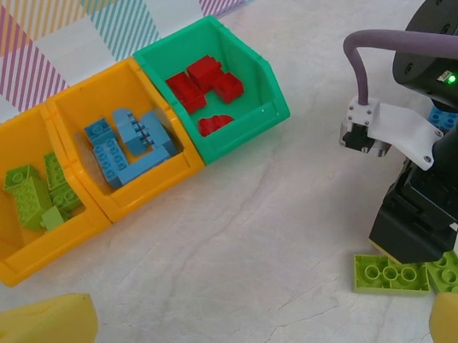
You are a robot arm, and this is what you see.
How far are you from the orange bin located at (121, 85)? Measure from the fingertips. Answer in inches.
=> roughly 17 inches
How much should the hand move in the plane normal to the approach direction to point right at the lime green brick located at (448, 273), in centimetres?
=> Shift 17 centimetres right and 14 centimetres down.
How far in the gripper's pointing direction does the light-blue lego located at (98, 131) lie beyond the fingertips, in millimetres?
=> 361 millimetres more.
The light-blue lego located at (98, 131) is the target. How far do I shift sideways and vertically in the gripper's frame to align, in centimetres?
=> The gripper should go 21 centimetres left and 6 centimetres down.
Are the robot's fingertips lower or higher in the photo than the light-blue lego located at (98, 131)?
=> In the photo, the robot's fingertips appear lower than the light-blue lego located at (98, 131).
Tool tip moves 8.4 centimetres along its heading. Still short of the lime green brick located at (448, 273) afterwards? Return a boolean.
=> True
